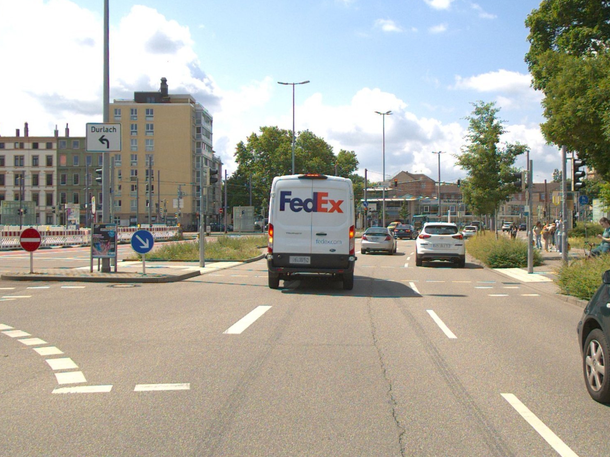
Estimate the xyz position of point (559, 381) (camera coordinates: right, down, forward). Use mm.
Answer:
(2580, 1484, 6625)

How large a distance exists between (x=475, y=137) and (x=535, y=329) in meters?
21.5

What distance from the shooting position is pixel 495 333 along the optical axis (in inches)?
373

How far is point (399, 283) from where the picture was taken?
687 inches

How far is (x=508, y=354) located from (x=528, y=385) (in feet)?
4.77

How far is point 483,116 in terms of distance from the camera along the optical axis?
29.9m

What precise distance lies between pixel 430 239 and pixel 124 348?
17.6m

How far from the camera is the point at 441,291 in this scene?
1547 centimetres

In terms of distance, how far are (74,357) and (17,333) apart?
6.50 ft

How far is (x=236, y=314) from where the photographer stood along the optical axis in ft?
36.5

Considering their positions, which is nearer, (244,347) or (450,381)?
(450,381)

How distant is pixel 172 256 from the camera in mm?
26150

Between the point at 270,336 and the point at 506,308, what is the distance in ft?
17.7

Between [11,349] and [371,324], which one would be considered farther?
[371,324]

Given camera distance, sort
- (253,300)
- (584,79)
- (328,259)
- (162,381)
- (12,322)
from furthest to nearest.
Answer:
(584,79) > (328,259) > (253,300) > (12,322) > (162,381)

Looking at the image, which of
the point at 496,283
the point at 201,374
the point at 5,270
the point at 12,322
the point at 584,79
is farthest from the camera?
the point at 584,79

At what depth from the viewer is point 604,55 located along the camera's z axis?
1207 cm

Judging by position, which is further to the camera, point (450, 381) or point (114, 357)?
point (114, 357)

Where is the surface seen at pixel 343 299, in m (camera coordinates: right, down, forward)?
(0.79, 1.38, 13.55)

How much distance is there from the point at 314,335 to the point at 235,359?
179 centimetres

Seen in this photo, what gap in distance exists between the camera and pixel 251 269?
22051 millimetres

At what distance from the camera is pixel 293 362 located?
7360 mm

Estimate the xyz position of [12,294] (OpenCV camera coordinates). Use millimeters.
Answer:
(-6049, 1303, 14114)
